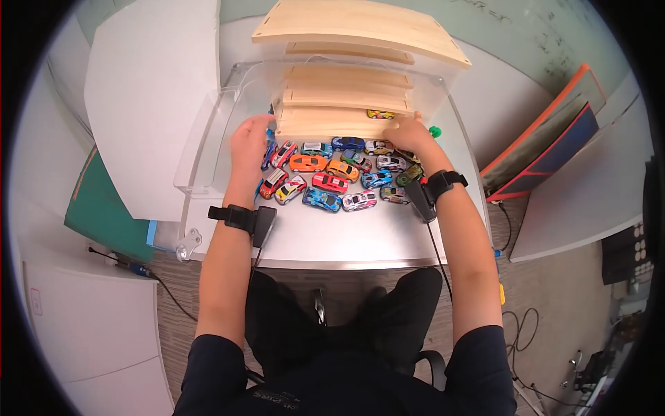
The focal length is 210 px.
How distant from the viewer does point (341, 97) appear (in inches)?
16.76

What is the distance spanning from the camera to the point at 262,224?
33.8 centimetres

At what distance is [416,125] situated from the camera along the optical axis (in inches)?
13.98

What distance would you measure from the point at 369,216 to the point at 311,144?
181mm

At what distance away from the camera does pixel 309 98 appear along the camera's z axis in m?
0.421

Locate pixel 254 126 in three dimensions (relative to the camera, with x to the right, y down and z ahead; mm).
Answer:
(-132, -136, 317)

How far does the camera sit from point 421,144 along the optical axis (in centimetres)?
32.6

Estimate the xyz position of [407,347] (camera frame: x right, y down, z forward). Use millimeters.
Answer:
(206, 386, 474)

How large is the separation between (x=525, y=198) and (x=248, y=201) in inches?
80.04

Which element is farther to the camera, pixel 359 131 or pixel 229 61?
pixel 229 61

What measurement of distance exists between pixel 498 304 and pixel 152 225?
1.373 metres

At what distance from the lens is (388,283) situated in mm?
1048

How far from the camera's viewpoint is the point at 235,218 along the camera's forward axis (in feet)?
1.022

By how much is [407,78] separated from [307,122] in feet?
0.863

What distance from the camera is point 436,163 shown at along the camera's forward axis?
312 millimetres

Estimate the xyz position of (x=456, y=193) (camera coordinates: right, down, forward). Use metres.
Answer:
(0.189, -0.024, 0.290)

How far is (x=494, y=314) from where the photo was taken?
0.206 m

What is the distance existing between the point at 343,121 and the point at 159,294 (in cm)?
140.0

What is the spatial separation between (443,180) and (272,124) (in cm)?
36.3
